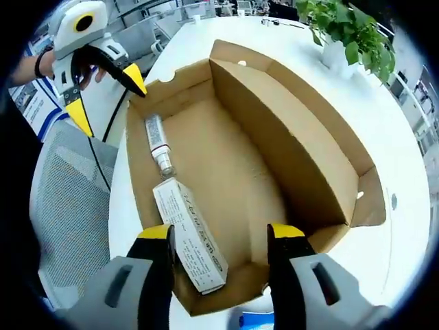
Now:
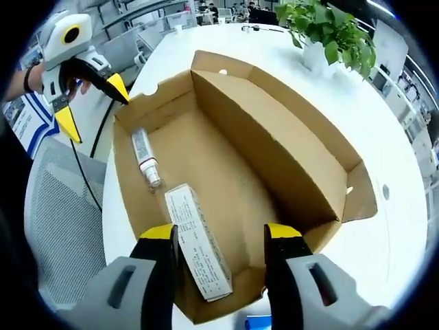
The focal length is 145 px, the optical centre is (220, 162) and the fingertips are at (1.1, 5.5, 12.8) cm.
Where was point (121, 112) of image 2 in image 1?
[135, 97]
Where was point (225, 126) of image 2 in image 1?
[241, 118]
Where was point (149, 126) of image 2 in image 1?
[164, 113]
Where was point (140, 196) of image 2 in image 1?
[150, 183]
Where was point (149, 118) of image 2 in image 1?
[164, 105]
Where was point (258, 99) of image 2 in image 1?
[277, 93]
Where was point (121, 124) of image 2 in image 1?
[136, 109]
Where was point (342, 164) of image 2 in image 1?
[355, 168]
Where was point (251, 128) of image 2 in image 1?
[268, 122]
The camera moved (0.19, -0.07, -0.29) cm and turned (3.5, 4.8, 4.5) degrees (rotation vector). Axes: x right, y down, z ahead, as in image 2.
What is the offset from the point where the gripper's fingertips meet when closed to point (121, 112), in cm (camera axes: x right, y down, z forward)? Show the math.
Same point in image 1: (135, 97)
Lens distortion: too large to triangulate
Estimated depth ~ 18.5 cm
Right of the camera ~ -16.1 cm
Down from the camera ~ -8.2 cm
From the fingertips = (right, down, depth) - fingertips = (-16.1, -8.2, 18.5) - (1.1, 5.5, 12.8) = (-17.2, -13.7, 5.7) cm
Between the fingers? no
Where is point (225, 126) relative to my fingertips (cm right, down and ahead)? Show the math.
Same point in image 1: (241, 118)
Lens distortion: small
Without the rotation = (241, 118) rotated by (-3.5, -4.8, -4.5) degrees = (225, 127)
Disparity in y = 127 - 126 = 1 px, too small to triangulate
Estimated depth ~ 21.9 cm
Right of the camera = (x - centre x) * depth / focal length = (225 - 220) * 21.9 / 145 = 0.8 cm
Down from the camera = (y - centre y) * depth / focal length = (126 - 162) * 21.9 / 145 = -5.4 cm
From the fingertips = (right, down, depth) - fingertips = (0.8, -5.4, 21.9) - (1.1, 5.5, 12.8) = (-0.3, -10.9, 9.1) cm
Between the fingers? no
